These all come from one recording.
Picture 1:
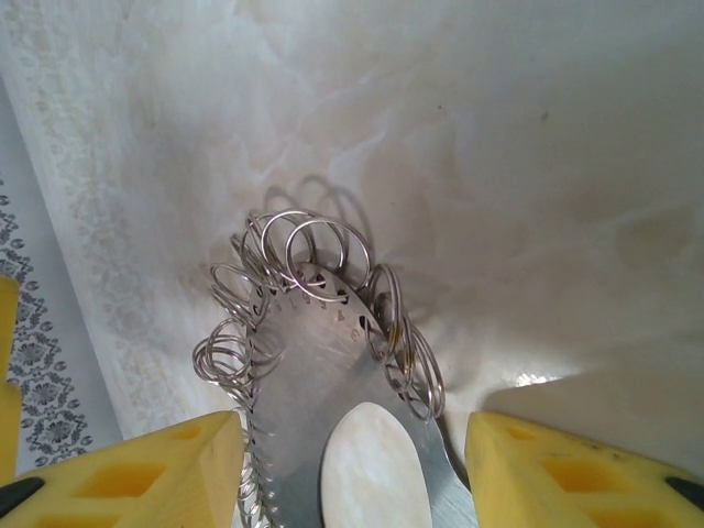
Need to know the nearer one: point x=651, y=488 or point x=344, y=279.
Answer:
point x=651, y=488
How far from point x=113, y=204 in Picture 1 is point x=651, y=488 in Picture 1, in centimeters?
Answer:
31.1 centimeters
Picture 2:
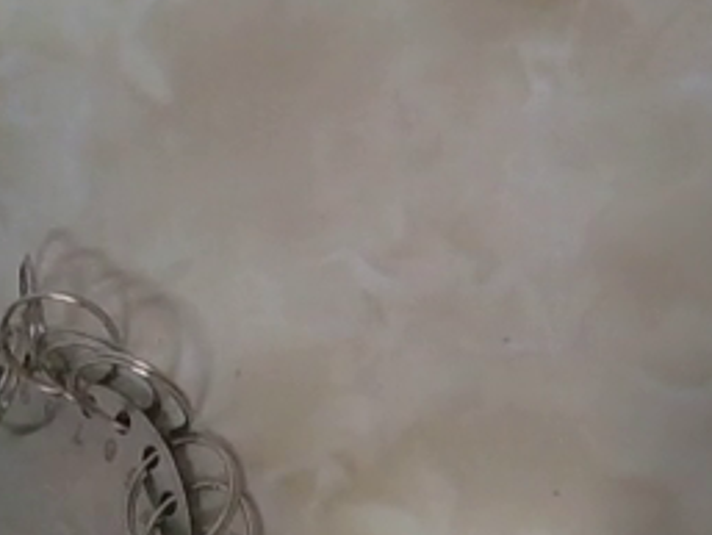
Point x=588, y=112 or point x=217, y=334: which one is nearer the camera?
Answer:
point x=588, y=112
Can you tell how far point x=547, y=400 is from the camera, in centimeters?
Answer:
15.9 centimeters
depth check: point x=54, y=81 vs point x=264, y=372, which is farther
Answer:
point x=54, y=81
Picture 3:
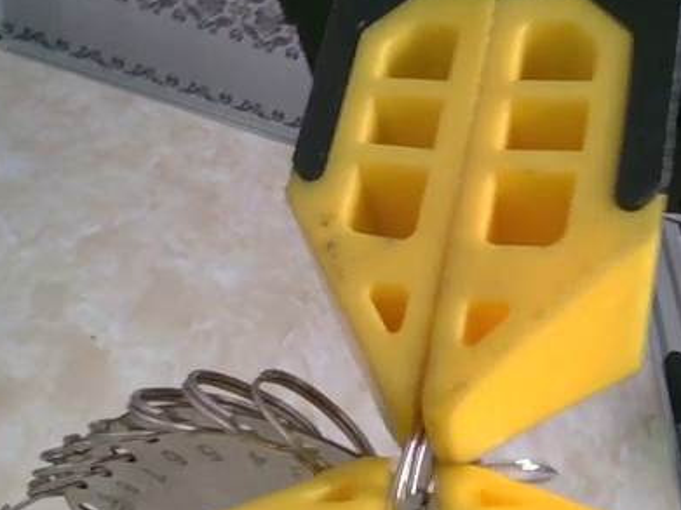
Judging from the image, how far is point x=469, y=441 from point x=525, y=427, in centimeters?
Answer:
1.0 centimeters
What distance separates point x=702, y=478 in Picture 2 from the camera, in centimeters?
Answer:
14.5 centimeters
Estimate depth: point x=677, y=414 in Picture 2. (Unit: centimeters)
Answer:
14.8 centimeters
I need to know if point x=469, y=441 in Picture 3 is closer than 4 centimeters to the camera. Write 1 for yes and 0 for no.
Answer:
0
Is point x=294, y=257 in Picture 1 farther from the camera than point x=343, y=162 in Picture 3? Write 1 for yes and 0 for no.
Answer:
1
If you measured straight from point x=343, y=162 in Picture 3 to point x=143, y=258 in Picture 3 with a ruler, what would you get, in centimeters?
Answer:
47.3 centimeters
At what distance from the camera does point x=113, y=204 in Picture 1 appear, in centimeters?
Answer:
28.6 centimeters
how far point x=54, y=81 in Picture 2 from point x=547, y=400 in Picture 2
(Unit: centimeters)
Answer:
12.9 centimeters
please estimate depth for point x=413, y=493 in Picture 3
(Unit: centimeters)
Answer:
8.7 centimeters
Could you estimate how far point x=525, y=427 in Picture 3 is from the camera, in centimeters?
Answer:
9.0 centimeters
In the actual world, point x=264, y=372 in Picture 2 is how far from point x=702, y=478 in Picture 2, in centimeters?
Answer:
7.9 centimeters
